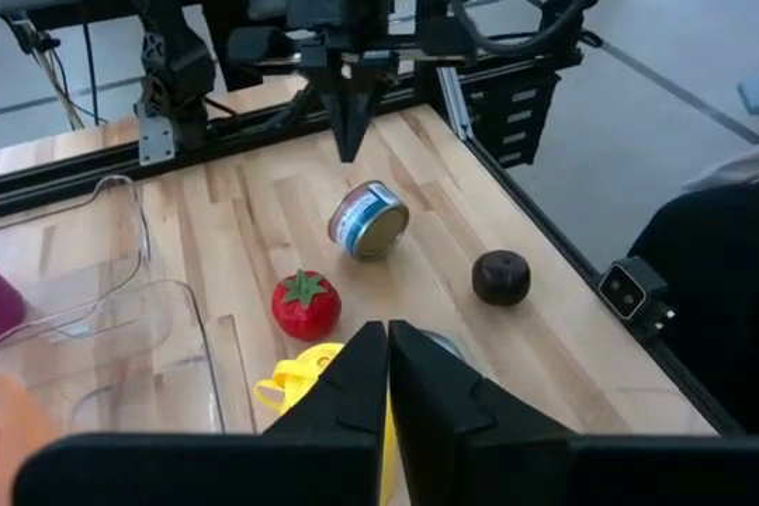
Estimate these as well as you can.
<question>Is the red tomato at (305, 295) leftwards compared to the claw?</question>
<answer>yes</answer>
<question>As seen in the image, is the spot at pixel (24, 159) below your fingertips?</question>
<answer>no</answer>
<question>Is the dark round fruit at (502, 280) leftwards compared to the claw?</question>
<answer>no</answer>
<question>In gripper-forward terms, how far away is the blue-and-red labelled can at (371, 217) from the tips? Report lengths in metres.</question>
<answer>0.351 metres</answer>
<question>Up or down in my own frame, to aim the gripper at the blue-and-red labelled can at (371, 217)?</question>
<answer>down</answer>
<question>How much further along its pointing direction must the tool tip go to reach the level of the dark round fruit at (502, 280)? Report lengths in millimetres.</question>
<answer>305 millimetres</answer>
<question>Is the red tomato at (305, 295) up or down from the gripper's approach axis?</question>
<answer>down</answer>
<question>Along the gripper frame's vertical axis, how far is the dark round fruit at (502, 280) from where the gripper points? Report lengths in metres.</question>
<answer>0.114 metres down</answer>
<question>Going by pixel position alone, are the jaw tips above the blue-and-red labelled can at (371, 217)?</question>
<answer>no</answer>
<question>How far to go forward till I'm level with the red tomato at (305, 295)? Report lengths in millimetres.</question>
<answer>287 millimetres</answer>
